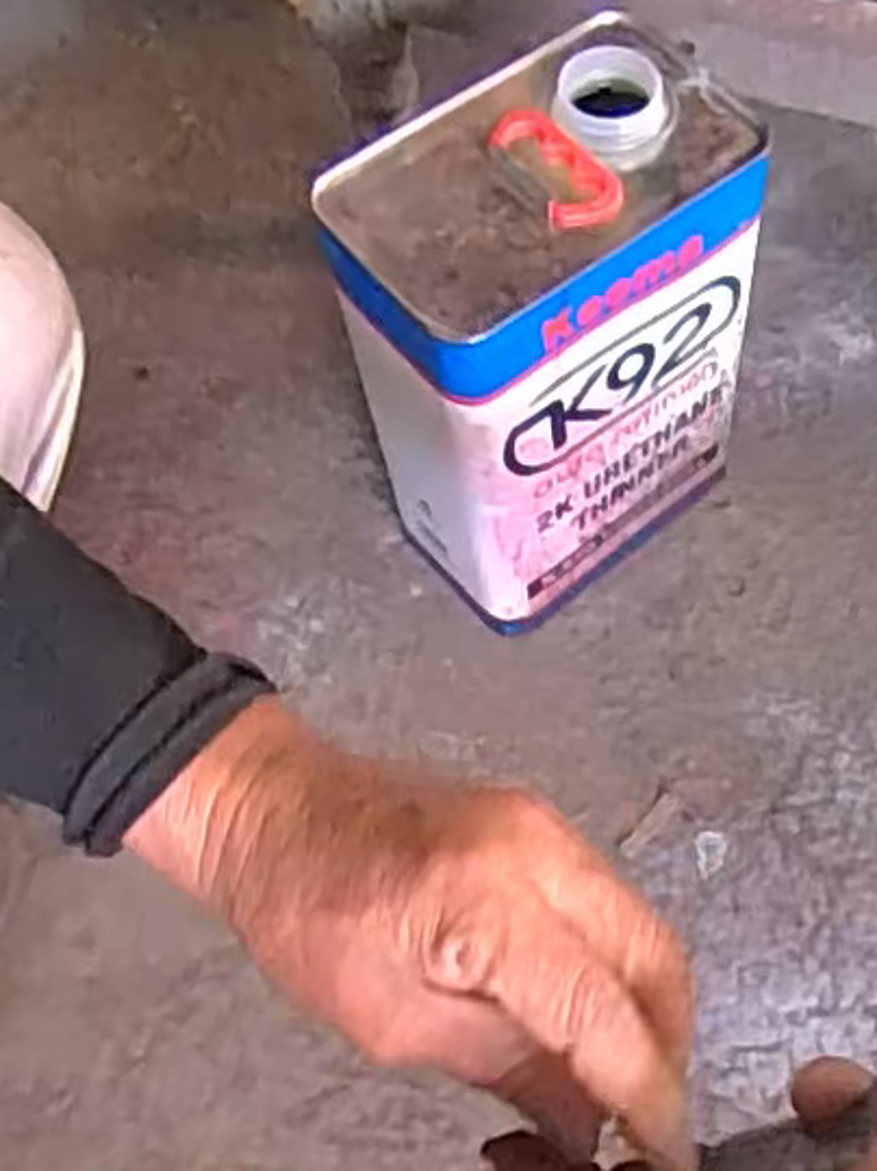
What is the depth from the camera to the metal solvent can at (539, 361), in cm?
60.5
